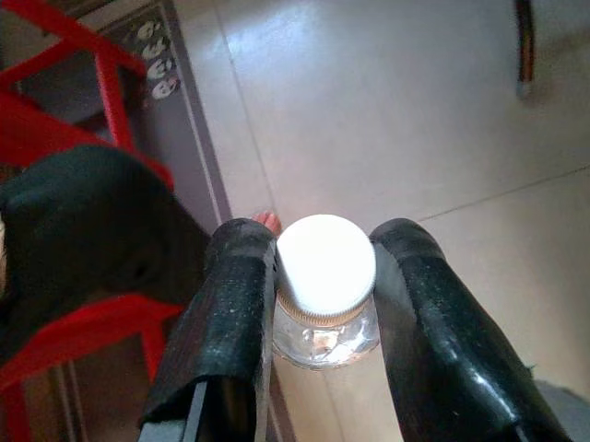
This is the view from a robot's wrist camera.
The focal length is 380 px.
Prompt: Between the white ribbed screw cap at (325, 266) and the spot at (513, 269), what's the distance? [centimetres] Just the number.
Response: 62.9

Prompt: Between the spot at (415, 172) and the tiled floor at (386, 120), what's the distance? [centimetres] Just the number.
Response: 11.2

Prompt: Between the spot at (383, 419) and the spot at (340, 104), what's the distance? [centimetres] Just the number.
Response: 57.8

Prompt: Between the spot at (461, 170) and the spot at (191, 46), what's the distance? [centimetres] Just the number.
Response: 63.3

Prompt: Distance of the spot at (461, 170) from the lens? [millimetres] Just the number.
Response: 643

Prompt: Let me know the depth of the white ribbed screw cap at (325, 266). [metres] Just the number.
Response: 0.089

